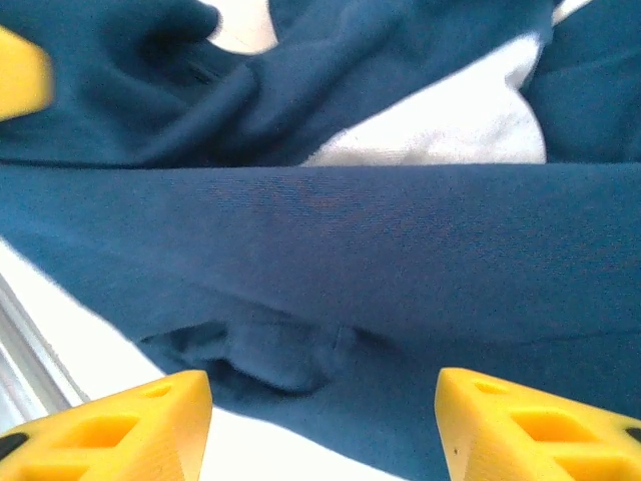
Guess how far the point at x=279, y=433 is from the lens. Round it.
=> 8 inches
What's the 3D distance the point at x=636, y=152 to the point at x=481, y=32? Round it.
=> 3 inches
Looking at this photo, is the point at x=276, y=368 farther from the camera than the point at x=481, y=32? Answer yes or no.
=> no
